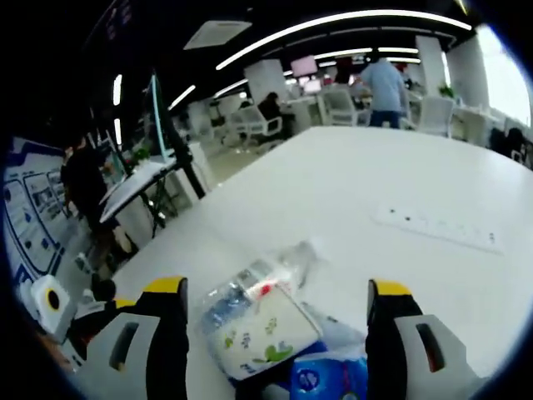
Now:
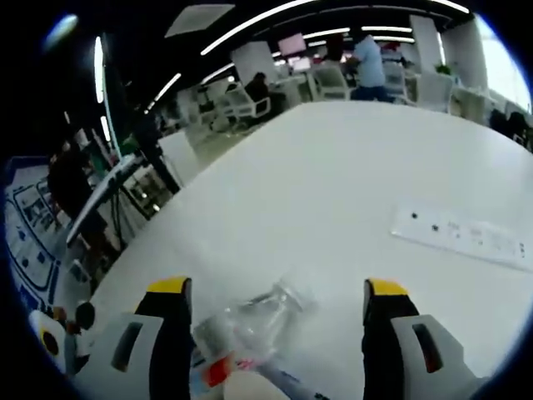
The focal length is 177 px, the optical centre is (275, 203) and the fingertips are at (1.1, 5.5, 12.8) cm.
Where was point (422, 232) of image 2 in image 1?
[404, 224]
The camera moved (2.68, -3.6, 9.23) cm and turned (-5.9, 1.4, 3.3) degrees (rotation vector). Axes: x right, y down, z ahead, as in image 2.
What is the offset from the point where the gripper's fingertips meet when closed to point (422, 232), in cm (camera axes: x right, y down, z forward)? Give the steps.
Same point in image 1: (404, 224)
Lens distortion: too large to triangulate
Estimated depth ≈ 15.1 cm
Right of the camera ≈ 17.2 cm
Down from the camera ≈ 3.3 cm
From the fingertips = (right, down, depth) − fingertips = (17.2, 3.3, 15.1) − (1.1, 5.5, 12.8) = (16.1, -2.2, 2.3) cm
Would closing now pinch that exact spot? no
